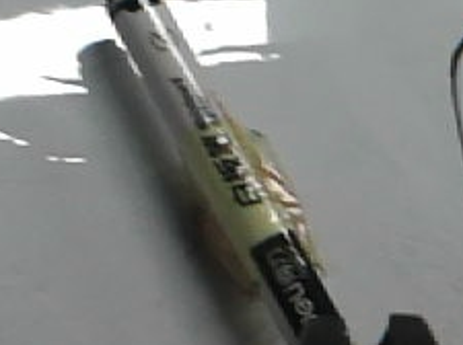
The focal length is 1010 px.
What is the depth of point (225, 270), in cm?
26.7
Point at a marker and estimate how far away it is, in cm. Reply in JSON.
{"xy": [223, 169], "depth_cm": 25.3}
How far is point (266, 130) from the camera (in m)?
0.294
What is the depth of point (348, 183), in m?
0.299
